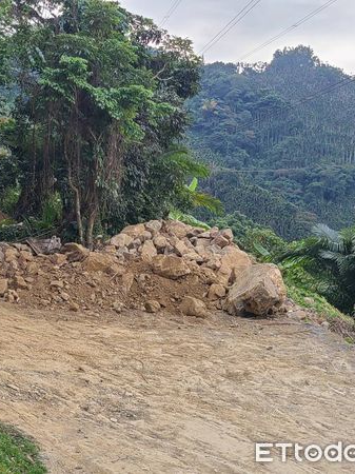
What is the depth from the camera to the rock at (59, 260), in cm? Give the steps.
Opposite edges: (49, 259), (67, 259)
Physical size across the line of sight ≈ 32.8 cm
Apparent size = 67 - 49 = 18 px
Focal length ≈ 560 px
Distance from the camera = focal length × physical size / apparent size = 560 × 32.8 / 18 = 1020.4 cm
